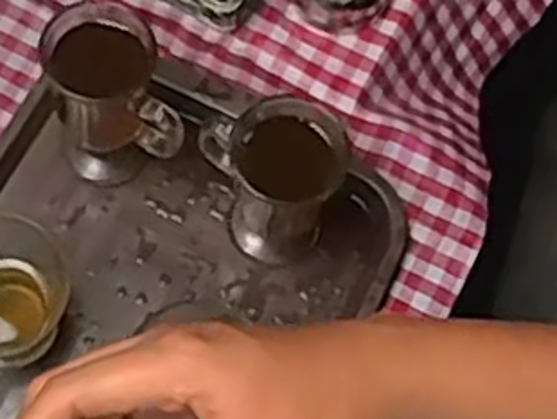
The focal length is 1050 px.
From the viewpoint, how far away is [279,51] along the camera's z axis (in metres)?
0.780

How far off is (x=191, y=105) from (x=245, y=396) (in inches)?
18.03

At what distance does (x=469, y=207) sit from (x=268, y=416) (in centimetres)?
45.8

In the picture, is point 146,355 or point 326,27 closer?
point 146,355

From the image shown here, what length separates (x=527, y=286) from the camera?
5.090 ft

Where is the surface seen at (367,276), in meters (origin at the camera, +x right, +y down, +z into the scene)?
(0.065, 0.049, 0.782)

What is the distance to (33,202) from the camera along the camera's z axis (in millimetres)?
768

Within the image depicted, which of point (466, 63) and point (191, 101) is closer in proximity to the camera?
point (191, 101)

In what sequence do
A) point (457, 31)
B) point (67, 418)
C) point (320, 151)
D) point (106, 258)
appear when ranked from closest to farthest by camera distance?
point (67, 418), point (320, 151), point (106, 258), point (457, 31)

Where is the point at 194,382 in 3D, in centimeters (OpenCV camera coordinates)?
(-2.9, 5.9, 35.8)

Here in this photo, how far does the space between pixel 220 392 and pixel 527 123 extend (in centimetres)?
127.8

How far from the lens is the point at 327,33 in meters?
0.788

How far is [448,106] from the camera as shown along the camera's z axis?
85.6cm

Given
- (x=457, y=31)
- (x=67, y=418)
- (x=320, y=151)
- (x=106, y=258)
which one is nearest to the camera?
(x=67, y=418)

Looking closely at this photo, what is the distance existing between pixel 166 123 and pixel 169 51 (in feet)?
0.428

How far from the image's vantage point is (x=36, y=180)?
2.537 ft

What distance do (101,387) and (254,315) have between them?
409 millimetres

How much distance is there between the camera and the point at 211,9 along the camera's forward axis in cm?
75.4

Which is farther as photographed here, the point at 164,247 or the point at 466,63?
the point at 466,63

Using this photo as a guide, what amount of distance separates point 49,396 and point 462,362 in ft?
0.503

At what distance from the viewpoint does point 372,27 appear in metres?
0.793

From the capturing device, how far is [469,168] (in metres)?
0.805

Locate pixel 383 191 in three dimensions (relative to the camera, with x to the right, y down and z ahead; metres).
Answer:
(0.078, -0.013, 0.790)
